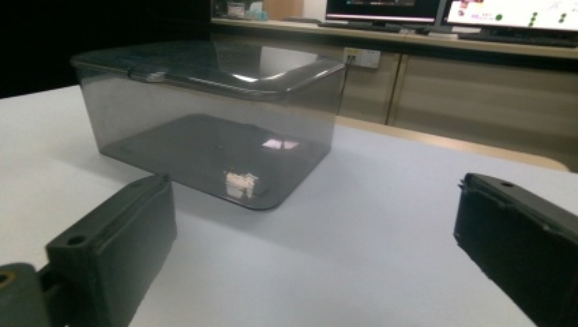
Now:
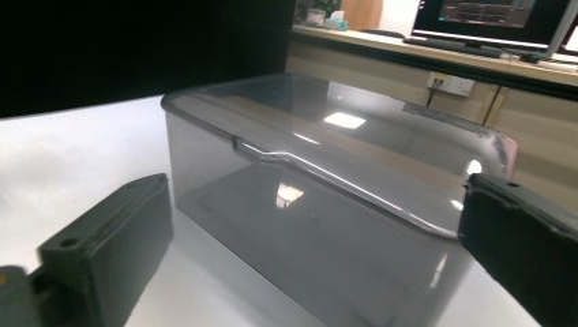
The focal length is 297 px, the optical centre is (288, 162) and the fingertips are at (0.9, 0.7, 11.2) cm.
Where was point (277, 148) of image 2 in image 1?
[159, 72]
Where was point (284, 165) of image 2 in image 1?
[165, 83]
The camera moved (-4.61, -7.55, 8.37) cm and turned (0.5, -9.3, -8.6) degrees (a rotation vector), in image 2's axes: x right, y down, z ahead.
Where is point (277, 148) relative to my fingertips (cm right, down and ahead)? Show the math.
In image 1: (159, 72)
Lens distortion: small
Corrected for the turn = (159, 72) rotated by (-0.5, 9.3, 8.6) degrees = (227, 65)
Shift in y = 65 - 148 = -83 px
Pixels from centre = 65 - 162 = -97 px
Depth = (focal length * move down - pixels from centre * move ahead) / shift = (297 * (-7.55) - (-97) * 8.37) / (-83) = (-2242.35 - (-811.89)) / (-83) = -1430.46 / (-83) = 17.2 cm
Right of the camera = (x - centre x) * depth / focal length = (277 - 288) * 17.2 / 297 = -0.6 cm
Down from the camera = (y - centre y) * depth / focal length = (148 - 162) * 17.2 / 297 = -0.8 cm
Offset = (right, down, depth) - fingertips = (-0.6, -0.8, 17.2) - (0.9, 0.7, 11.2) = (-1.5, -1.5, 6.0) cm
If I closed now, would that point be between the fingertips? no
